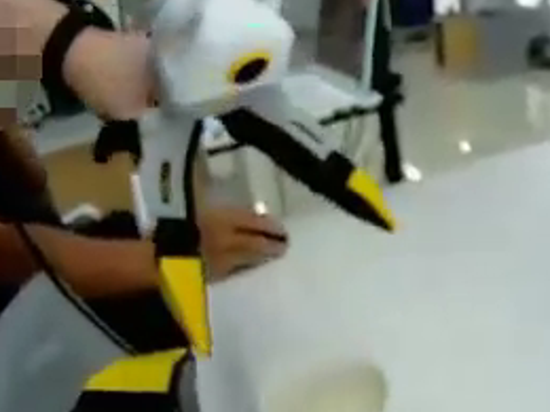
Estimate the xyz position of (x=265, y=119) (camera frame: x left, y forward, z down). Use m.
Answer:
(0.007, 0.288, -0.055)

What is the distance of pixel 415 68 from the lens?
5248 mm

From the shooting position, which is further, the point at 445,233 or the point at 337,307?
the point at 445,233

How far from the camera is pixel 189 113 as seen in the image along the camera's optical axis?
251 mm

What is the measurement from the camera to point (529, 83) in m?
4.14

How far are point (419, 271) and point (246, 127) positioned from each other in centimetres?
29.1

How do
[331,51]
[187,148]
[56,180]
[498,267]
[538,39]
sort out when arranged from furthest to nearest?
[538,39] → [56,180] → [331,51] → [498,267] → [187,148]

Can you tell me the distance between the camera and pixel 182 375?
0.11 metres

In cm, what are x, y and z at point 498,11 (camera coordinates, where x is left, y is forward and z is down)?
(-257.9, 456.4, -239.0)

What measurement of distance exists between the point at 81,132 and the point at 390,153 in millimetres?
1736

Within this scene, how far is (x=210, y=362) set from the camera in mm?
433

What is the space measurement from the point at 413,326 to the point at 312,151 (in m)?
0.21

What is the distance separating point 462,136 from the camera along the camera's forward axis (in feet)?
10.42

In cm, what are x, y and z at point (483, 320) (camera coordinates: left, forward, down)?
(-19.0, 38.2, 11.3)

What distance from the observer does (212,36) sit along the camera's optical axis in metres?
0.22

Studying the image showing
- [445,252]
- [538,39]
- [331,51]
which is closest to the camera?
[445,252]

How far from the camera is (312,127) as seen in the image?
300 mm

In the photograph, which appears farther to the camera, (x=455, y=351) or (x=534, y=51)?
(x=534, y=51)

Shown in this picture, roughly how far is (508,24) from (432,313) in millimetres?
5043

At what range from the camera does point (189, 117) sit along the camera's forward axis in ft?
0.84

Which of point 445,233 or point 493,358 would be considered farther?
point 445,233

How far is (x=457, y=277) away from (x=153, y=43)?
0.38m

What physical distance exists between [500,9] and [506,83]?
119.6 centimetres
